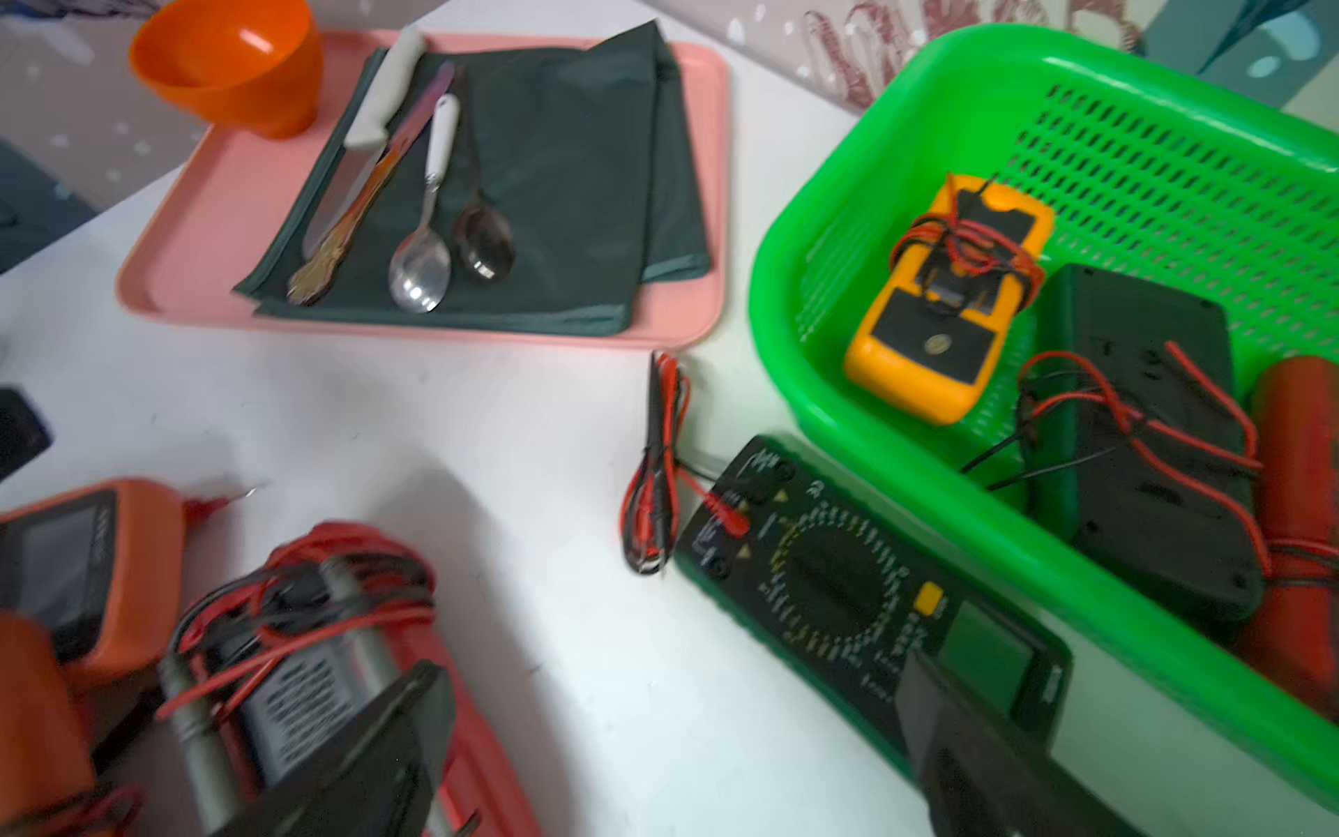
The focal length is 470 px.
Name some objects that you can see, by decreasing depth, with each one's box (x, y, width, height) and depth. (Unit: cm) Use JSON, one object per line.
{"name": "orange bowl", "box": [130, 0, 193, 139], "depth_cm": 33.9}
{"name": "white handled knife", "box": [301, 25, 125, 234], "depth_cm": 33.1}
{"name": "dark green cloth napkin", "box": [235, 22, 475, 314], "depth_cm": 33.1}
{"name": "pink tray", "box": [116, 31, 614, 318], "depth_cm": 32.7}
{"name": "metal spoon", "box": [453, 68, 63, 215], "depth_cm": 30.2}
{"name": "metal spoon", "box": [388, 93, 72, 220], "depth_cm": 29.0}
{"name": "green plastic basket", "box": [750, 26, 589, 784], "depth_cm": 25.6}
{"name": "orange multimeter", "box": [844, 174, 211, 251], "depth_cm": 24.3}
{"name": "black digital multimeter", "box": [676, 437, 396, 339], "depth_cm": 21.2}

